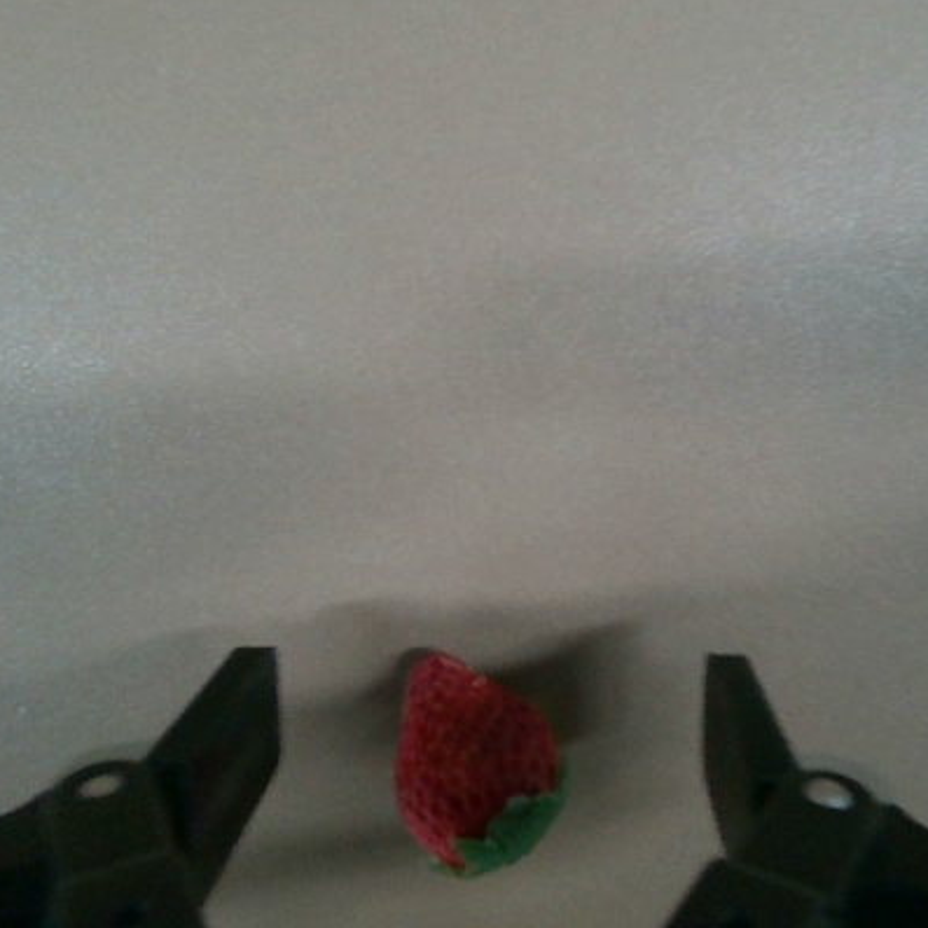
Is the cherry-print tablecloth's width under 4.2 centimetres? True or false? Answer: no cherry-print tablecloth in this image
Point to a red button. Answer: not in the image
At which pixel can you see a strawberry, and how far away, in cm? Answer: x=475, y=765, 15 centimetres
